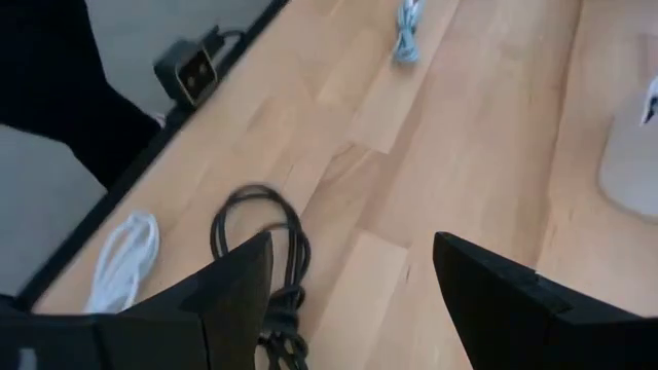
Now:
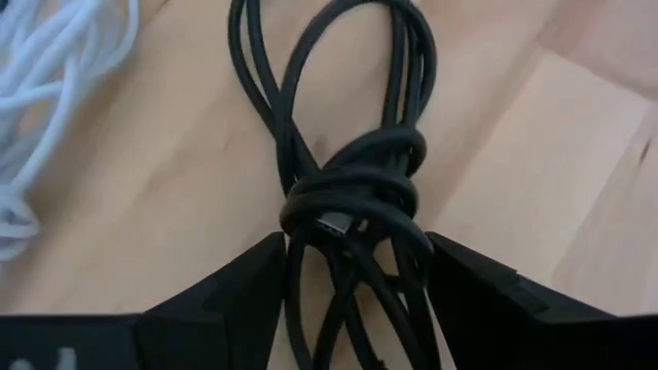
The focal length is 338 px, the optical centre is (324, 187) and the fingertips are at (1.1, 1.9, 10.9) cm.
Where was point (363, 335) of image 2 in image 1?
out of view
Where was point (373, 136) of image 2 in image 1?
[281, 291]
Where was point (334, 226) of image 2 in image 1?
[266, 335]
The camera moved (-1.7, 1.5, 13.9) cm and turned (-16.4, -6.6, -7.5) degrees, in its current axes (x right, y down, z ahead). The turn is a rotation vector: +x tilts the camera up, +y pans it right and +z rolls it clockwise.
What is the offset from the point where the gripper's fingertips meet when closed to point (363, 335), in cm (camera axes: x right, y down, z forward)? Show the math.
Match in image 1: out of view, so can't triangulate
Depth ≈ 10.4 cm
Right of the camera = (x - centre x) · depth / focal length = (363 - 324) · 10.4 / 338 = 1.2 cm
Down from the camera = (y - centre y) · depth / focal length = (335 - 187) · 10.4 / 338 = 4.6 cm
Offset = (right, down, depth) - fingertips = (1.2, 4.6, 10.4) - (1.1, 1.9, 10.9) = (0.1, 2.7, -0.5) cm
Would the fingertips close on that exact spot? no
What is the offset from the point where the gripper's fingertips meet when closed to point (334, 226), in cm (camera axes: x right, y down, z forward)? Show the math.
Match in image 1: (266, 335)
Lens distortion: small, but the parallax is too slight for a reliable depth
Depth ≈ 9.1 cm
Right of the camera = (x - centre x) · depth / focal length = (334 - 324) · 9.1 / 338 = 0.3 cm
Down from the camera = (y - centre y) · depth / focal length = (226 - 187) · 9.1 / 338 = 1.0 cm
Offset = (right, down, depth) - fingertips = (0.3, 1.0, 9.1) - (1.1, 1.9, 10.9) = (-0.8, -0.9, -1.8) cm
Would the fingertips close on that exact spot? maybe
